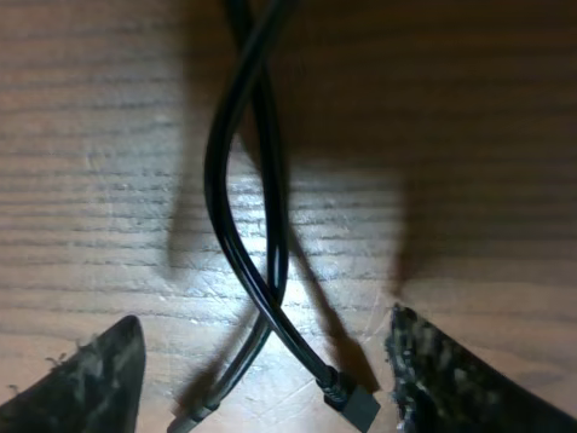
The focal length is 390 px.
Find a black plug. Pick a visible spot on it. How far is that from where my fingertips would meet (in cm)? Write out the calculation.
Where the fingertips would meet: at (255, 357), depth ≈ 9.5 cm
Black plug: at (347, 397), depth ≈ 11.5 cm
Ahead = object depth − fingertip depth = 11.5 − 9.5 = 2.0 cm
Right of the fingertips ≈ 2.7 cm
Down from the fingertips ≈ 1.9 cm
Total distance = √(ahead² + right² + down²) = √(2.0² + 2.7² + 1.9²) = 3.9 cm
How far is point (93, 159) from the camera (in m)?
0.095
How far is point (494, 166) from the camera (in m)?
0.086
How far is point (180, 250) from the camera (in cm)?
10.4
